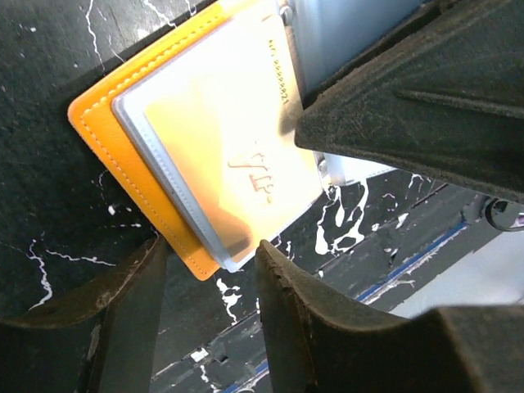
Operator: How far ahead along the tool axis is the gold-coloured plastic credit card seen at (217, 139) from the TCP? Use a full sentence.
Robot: The fingertips would draw even with the gold-coloured plastic credit card seen at (217, 139) after a forward move of 11 millimeters.
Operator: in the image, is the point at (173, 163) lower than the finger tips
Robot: No.
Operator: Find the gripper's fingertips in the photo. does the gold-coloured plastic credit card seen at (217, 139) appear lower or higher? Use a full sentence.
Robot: The gold-coloured plastic credit card seen at (217, 139) is higher in the photo.
